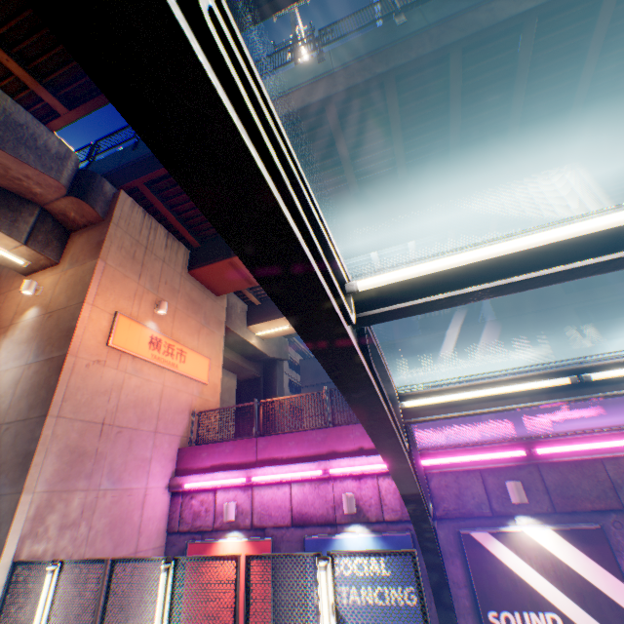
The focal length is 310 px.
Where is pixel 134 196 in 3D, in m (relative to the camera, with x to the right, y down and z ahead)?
(-6.64, -4.31, 11.65)

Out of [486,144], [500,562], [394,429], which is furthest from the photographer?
[486,144]

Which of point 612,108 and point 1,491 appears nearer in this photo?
point 1,491

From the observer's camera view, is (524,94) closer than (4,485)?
No

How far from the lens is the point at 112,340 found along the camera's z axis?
8.90 meters

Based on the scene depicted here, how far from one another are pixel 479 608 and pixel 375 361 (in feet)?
21.5

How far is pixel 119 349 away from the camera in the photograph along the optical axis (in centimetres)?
909

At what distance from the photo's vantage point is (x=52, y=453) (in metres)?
6.94

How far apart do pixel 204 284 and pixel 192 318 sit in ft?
6.28

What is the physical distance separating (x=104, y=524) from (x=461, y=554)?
27.5 feet

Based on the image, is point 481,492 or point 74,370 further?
point 74,370

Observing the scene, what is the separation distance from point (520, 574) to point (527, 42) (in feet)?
41.1

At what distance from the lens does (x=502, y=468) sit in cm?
718

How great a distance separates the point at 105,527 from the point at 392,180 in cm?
1337

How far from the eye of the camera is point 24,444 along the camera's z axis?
6902mm

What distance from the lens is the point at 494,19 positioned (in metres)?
7.91

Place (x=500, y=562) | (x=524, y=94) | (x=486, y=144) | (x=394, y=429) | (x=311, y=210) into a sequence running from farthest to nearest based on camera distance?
(x=486, y=144)
(x=524, y=94)
(x=500, y=562)
(x=394, y=429)
(x=311, y=210)

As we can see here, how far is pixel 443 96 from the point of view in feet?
31.0

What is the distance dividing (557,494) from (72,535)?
34.9 ft

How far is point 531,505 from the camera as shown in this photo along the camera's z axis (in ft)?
22.1

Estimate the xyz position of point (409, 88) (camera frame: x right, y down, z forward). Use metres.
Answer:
(2.90, -6.62, 9.23)

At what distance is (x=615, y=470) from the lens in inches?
257

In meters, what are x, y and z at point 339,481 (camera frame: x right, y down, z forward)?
(0.73, 4.46, 8.23)
